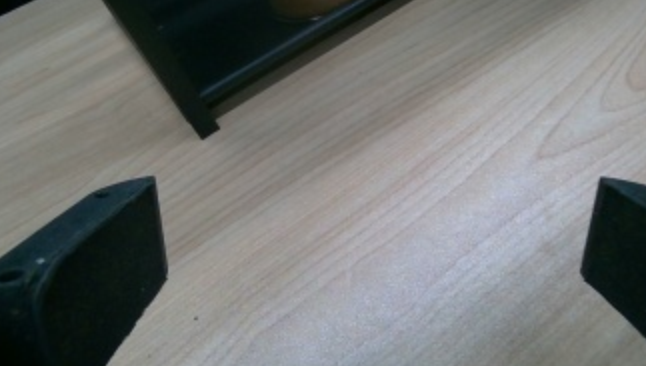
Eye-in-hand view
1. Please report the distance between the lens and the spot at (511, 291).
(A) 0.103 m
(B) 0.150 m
(A)
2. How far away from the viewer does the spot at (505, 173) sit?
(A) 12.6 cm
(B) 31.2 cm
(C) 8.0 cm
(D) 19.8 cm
(A)
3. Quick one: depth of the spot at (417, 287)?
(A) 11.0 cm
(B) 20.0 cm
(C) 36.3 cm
(A)
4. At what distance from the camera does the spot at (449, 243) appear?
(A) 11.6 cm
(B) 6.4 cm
(A)
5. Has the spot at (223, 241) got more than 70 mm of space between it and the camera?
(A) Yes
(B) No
(A)
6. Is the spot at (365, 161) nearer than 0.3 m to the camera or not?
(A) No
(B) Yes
(B)
